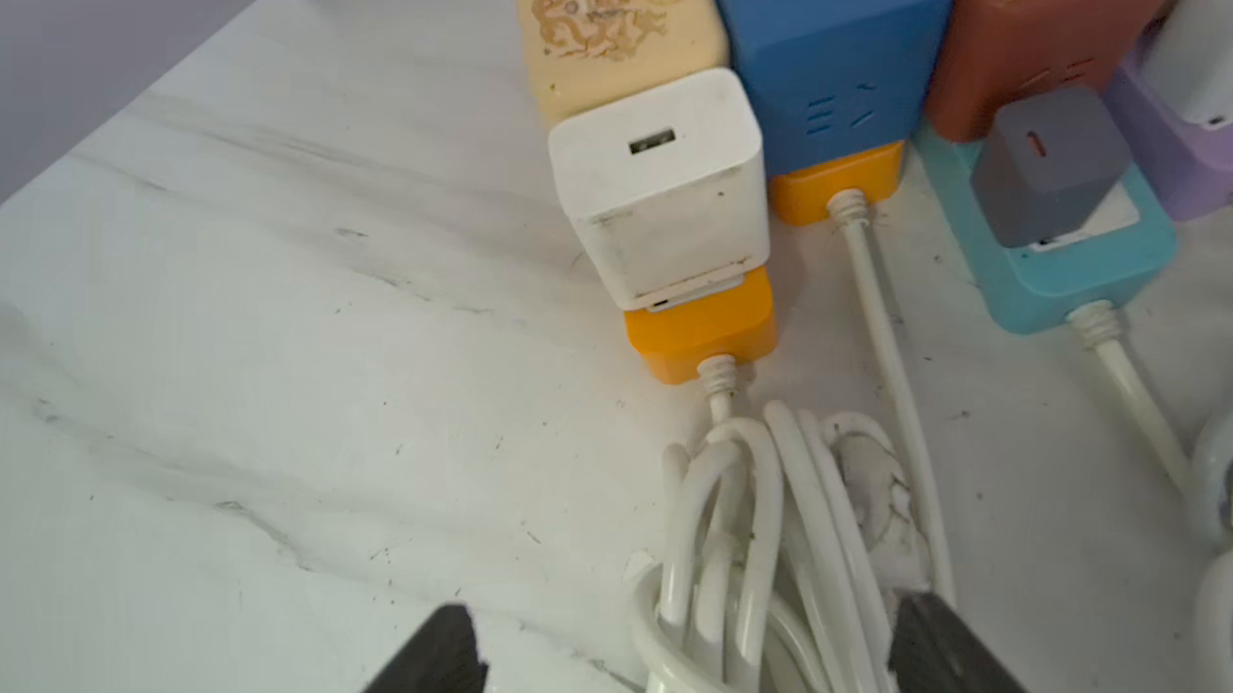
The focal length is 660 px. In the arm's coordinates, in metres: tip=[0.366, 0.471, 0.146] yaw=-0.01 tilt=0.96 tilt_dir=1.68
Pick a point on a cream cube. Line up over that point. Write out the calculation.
Cream cube: at (618, 17)
Where the gripper would land: (735, 642)
Error right in the image ≈ -0.024 m
Error up in the image ≈ 0.142 m
Image right, in the arm's axes = (cos(yaw), sin(yaw)) = (cos(-0.01), sin(-0.01)) = (1.000, -0.010)
Image up, in the arm's axes = (-sin(yaw), cos(yaw)) = (0.010, 1.000)
Move = error right * image right + error up * image up = -0.024 * (1.000, -0.010) + 0.142 * (0.010, 1.000) = (-0.023, 0.142) m
Goal = tip + move = (0.366, 0.471) + (-0.023, 0.142) = (0.343, 0.613) m
Length of the move = sqrt((-0.023)^2 + 0.142^2) = 0.144 m
Already lined up (within 0.02 m)? 0.144 >= 0.02, so no
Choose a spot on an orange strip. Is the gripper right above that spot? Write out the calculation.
Orange strip: at (702, 328)
Where the gripper would land: (735, 642)
Error right in the image ≈ -0.010 m
Error up in the image ≈ 0.082 m
Image right, in the arm's axes = (cos(yaw), sin(yaw)) = (cos(-0.01), sin(-0.01)) = (1.000, -0.010)
Image up, in the arm's axes = (-sin(yaw), cos(yaw)) = (0.010, 1.000)
Move = error right * image right + error up * image up = -0.010 * (1.000, -0.010) + 0.082 * (0.010, 1.000) = (-0.009, 0.082) m
Goal = tip + move = (0.366, 0.471) + (-0.009, 0.082) = (0.357, 0.553) m
Length of the move = sqrt((-0.009)^2 + 0.082^2) = 0.082 m
Lined up (within 0.02 m)? 0.082 >= 0.02, so no
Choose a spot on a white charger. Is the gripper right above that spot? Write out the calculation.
White charger: at (660, 187)
Where the gripper would land: (735, 642)
Error right in the image ≈ -0.011 m
Error up in the image ≈ 0.091 m
Image right, in the arm's axes = (cos(yaw), sin(yaw)) = (cos(-0.01), sin(-0.01)) = (1.000, -0.010)
Image up, in the arm's axes = (-sin(yaw), cos(yaw)) = (0.010, 1.000)
Move = error right * image right + error up * image up = -0.011 * (1.000, -0.010) + 0.091 * (0.010, 1.000) = (-0.010, 0.091) m
Goal = tip + move = (0.366, 0.471) + (-0.010, 0.091) = (0.356, 0.562) m
Length of the move = sqrt((-0.010)^2 + 0.091^2) = 0.092 m
Lined up (within 0.02 m)? 0.092 >= 0.02, so no
